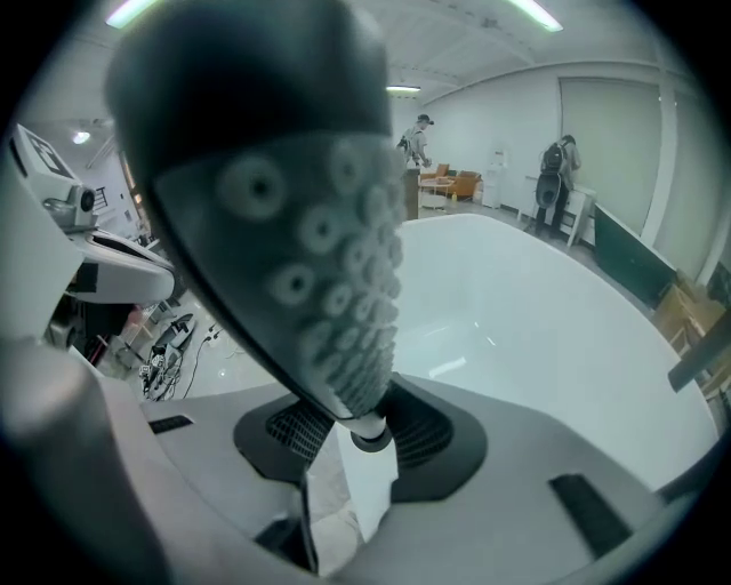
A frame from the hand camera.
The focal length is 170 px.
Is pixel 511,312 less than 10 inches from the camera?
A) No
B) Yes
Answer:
A)
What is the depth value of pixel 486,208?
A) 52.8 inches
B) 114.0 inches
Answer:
B)
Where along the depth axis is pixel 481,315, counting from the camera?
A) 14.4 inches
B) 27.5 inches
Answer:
B)
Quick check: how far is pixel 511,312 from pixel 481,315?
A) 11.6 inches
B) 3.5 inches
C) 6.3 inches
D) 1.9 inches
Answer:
C)
